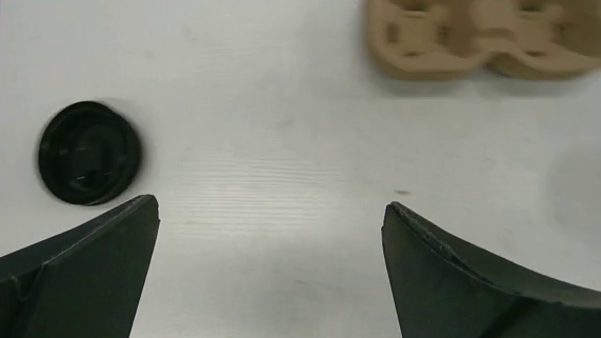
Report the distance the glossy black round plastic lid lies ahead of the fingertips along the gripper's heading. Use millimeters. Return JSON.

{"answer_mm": 167}

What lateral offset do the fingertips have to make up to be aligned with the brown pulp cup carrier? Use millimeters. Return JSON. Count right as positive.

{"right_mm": 244}

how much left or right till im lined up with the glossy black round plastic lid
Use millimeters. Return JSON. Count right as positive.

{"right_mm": -177}

